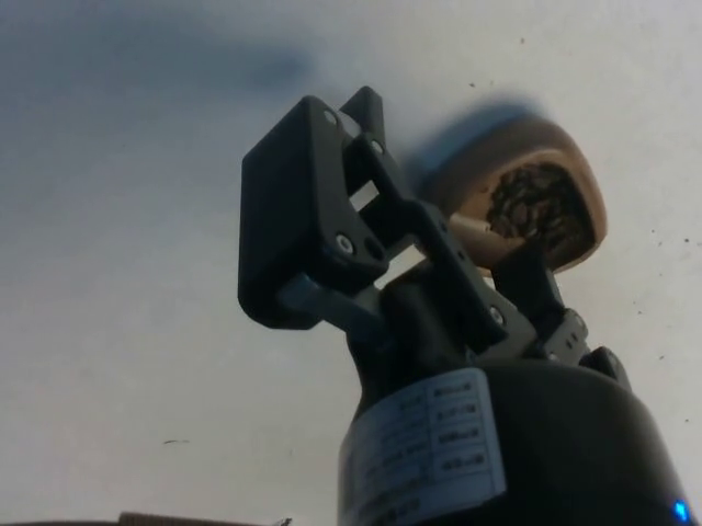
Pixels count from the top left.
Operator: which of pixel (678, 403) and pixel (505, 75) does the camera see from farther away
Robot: Pixel (678, 403)
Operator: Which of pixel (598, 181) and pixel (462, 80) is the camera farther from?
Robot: Pixel (598, 181)
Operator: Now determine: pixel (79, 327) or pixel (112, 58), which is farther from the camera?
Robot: Pixel (79, 327)
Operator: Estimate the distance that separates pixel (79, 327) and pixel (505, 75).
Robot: 23.1 cm
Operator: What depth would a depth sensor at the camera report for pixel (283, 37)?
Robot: 23.4 cm
